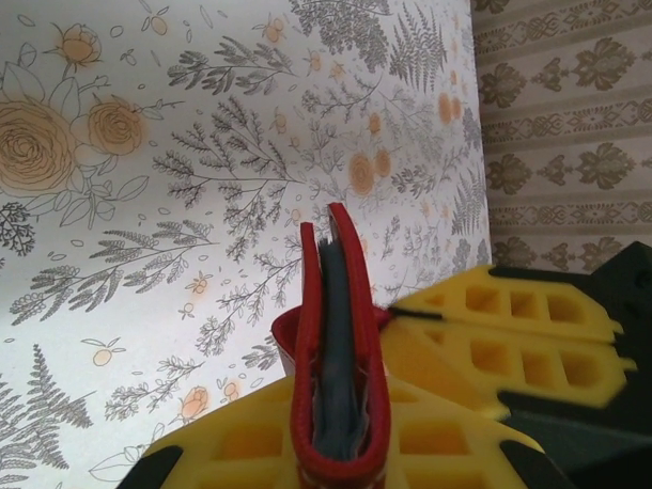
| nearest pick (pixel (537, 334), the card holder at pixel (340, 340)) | card holder at pixel (340, 340) |
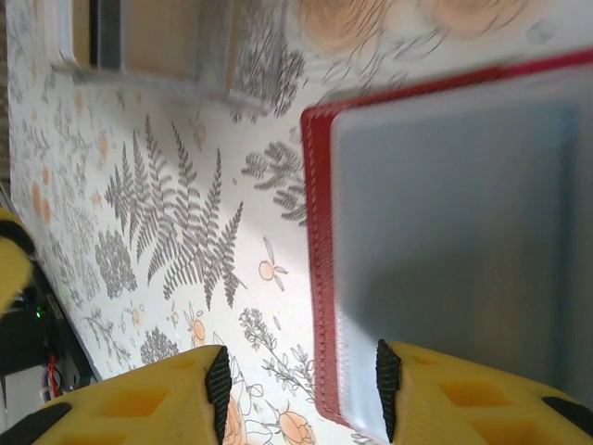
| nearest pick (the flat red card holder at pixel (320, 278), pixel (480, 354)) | pixel (480, 354) |
